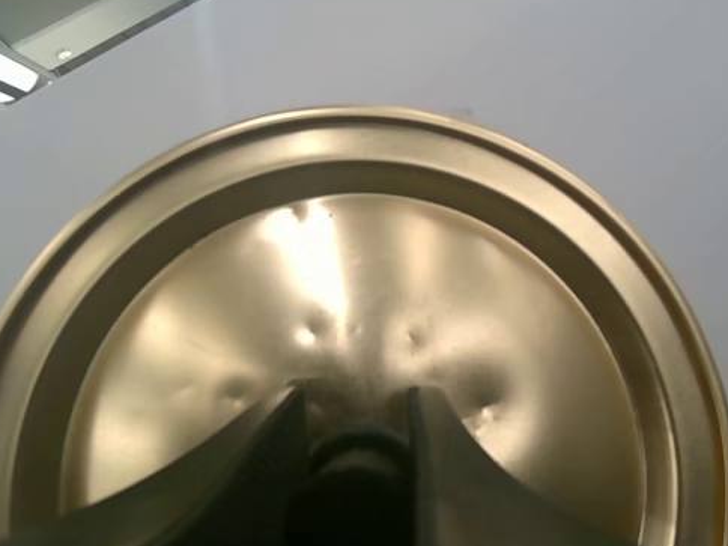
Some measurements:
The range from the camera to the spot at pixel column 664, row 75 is 12.8 in.
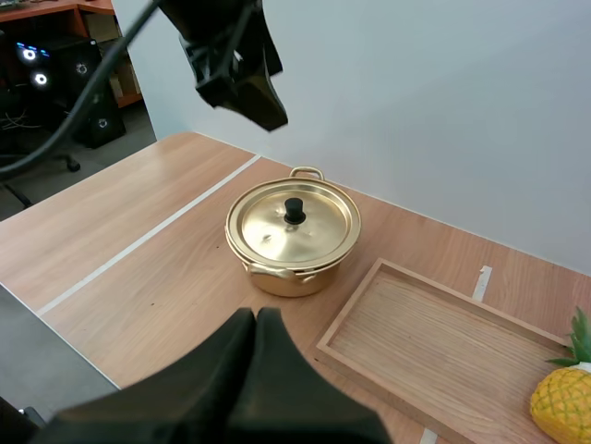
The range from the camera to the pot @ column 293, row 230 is 17.3 in.
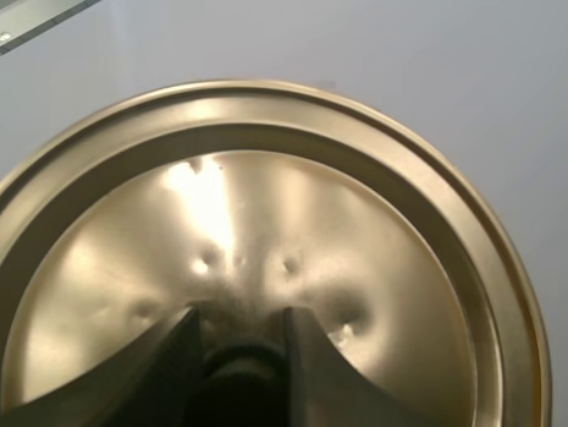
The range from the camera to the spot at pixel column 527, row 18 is 13.5 in.
